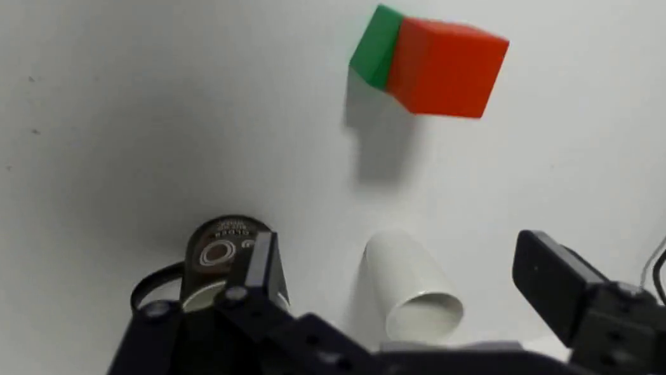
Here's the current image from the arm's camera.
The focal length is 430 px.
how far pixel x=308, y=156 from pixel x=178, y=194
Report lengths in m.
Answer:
0.119
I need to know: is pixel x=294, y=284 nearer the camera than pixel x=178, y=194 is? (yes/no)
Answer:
No
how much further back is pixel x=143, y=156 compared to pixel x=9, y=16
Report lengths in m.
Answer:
0.068
